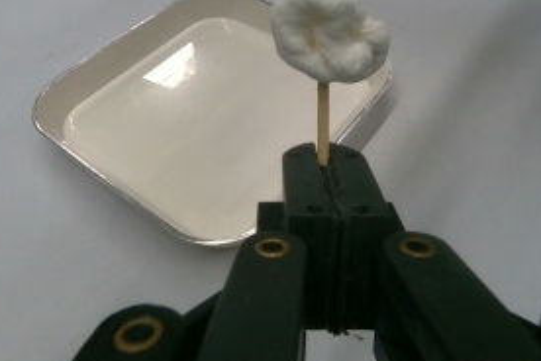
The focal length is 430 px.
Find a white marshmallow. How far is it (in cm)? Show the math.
Position in the image: (332, 40)
Edge pixels: (273, 34), (387, 34)
Apparent size = 387 - 273 = 114 px
Real size ~ 2.7 cm
Depth = focal length * real size / apparent size = 430 * 2.7 / 114 = 10.2 cm
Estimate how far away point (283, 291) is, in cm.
6.2
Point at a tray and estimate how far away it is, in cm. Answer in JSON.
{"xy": [179, 110], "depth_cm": 23.7}
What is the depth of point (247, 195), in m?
0.199
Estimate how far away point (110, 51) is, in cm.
25.0
